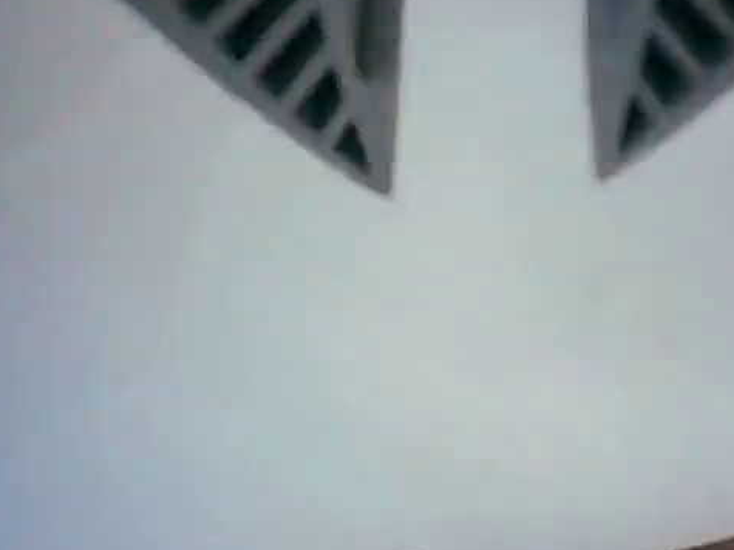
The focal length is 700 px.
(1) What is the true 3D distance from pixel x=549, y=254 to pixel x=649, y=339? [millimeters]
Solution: 37
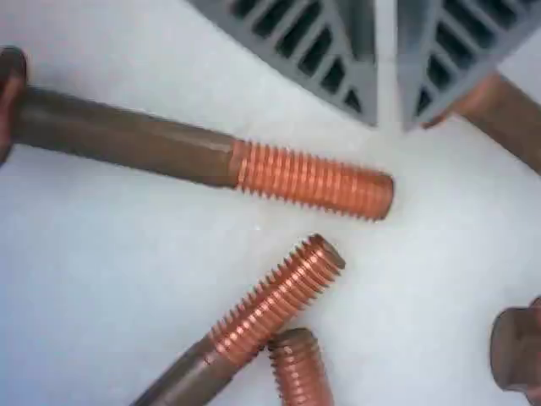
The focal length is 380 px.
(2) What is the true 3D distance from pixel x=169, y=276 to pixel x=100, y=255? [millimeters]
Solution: 29
